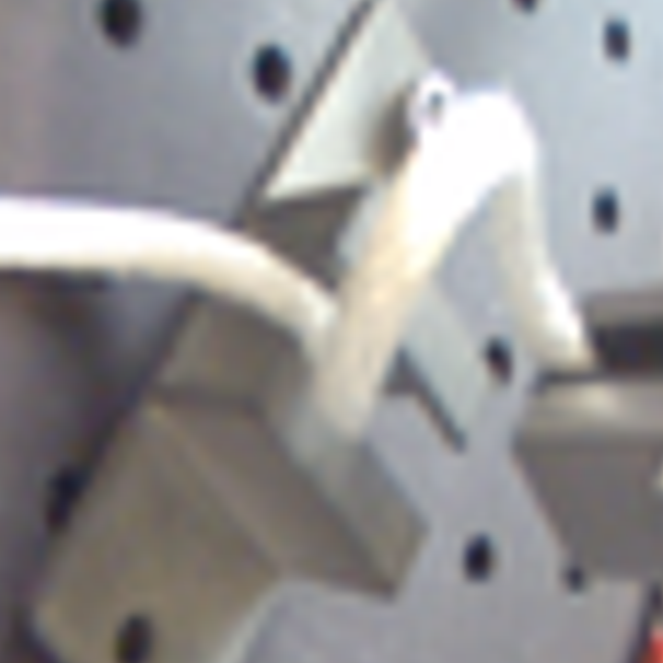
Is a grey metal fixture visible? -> yes
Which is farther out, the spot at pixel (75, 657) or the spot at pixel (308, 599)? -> the spot at pixel (308, 599)
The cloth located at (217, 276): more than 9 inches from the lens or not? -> no cloth in this image
